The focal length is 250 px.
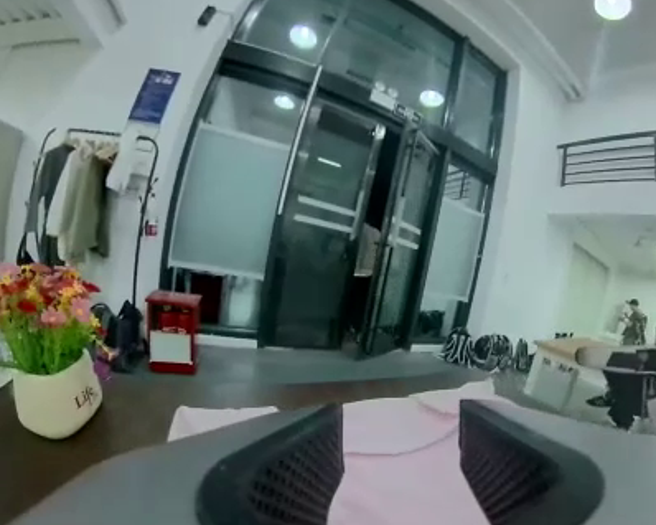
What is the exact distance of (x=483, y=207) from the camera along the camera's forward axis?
9.600ft

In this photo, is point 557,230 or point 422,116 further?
point 557,230

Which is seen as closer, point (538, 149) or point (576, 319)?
point (538, 149)

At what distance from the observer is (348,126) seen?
2.37m

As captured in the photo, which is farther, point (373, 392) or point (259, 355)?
point (259, 355)

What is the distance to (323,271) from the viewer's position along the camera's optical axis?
246.1cm

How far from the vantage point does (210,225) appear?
7.302ft

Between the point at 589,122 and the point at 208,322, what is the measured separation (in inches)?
232.38

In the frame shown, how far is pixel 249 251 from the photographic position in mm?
2324

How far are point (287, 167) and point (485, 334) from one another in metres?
3.01

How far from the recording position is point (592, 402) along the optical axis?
132.6 centimetres

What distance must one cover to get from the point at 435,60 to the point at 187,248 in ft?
11.78

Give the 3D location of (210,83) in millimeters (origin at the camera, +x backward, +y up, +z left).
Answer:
(-2025, 1593, 1142)

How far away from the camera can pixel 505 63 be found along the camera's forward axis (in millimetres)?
2628

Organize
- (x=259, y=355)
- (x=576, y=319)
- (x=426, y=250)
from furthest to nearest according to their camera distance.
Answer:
(x=576, y=319) → (x=426, y=250) → (x=259, y=355)

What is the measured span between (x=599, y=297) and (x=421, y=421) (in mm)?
7398

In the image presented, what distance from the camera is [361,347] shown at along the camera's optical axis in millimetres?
2545

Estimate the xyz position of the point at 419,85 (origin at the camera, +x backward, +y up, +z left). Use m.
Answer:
(-2.557, 2.194, -0.983)

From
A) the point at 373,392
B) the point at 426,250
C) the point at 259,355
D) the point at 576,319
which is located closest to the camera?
the point at 373,392

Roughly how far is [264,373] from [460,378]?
1.87 metres

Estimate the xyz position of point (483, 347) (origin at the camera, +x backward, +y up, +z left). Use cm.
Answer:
(-240.5, -100.0, -176.8)

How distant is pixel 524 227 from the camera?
2736 mm

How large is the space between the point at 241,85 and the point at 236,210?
1196 mm
